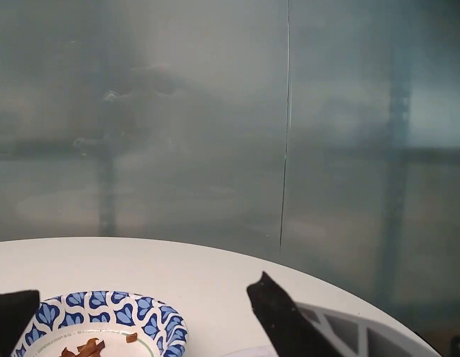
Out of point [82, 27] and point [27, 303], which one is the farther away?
point [82, 27]
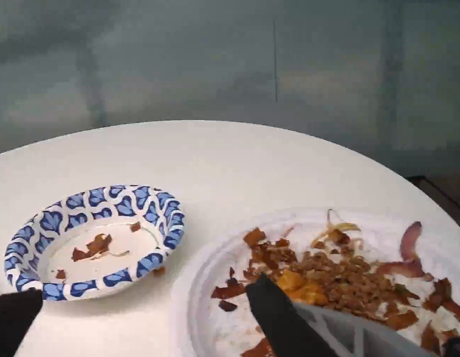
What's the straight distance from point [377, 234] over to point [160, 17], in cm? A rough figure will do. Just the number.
64
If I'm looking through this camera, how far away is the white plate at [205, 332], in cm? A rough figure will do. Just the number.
25
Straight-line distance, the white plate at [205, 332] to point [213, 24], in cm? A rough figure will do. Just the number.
69
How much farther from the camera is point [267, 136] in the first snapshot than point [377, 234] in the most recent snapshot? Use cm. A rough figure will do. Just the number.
52
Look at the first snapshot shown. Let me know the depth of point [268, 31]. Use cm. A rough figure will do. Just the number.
83
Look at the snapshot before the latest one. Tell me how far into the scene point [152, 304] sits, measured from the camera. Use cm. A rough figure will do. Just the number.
35
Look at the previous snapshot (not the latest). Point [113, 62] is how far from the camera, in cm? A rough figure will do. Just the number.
79
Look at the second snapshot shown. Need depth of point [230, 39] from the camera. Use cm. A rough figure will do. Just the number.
79
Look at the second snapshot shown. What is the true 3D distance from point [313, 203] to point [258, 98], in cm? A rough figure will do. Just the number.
51
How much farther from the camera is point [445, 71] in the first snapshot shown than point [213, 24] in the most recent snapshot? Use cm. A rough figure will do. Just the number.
14
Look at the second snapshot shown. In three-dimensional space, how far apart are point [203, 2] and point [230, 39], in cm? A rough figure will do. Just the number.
10
